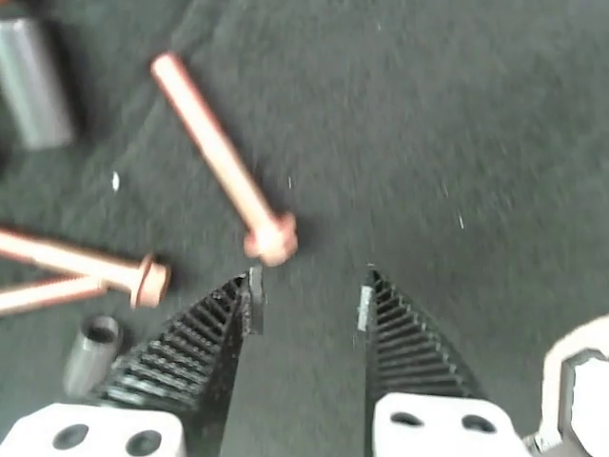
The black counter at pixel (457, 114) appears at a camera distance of 13.5 centimeters.
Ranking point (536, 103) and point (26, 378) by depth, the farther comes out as point (26, 378).
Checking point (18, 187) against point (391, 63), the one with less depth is point (391, 63).
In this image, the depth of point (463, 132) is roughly 13.7 centimeters.
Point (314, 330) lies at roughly 17.8 centimeters from the camera.
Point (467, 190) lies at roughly 14.6 centimeters from the camera.
